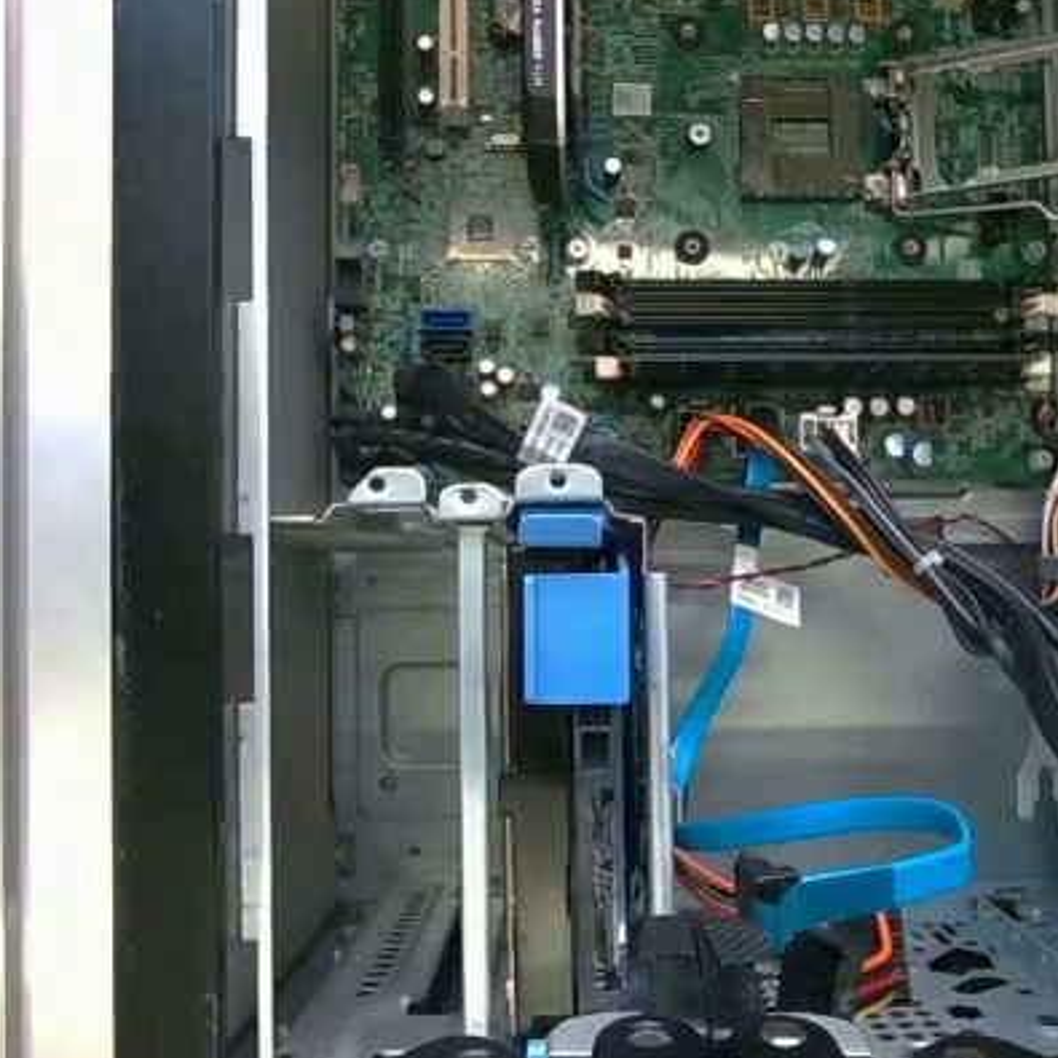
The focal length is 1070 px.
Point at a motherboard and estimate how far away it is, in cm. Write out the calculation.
Position in the image: (678, 156)
Edges: (336, 192), (1053, 192)
Span in the image = 1053 - 336 = 717 px
True span ≈ 23.7 cm
Depth = focal length · true span / span in the image = 1070 · 23.7 / 717 = 35.4 cm
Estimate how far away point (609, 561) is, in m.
0.223
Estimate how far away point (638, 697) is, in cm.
22.3
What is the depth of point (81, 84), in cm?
37.1
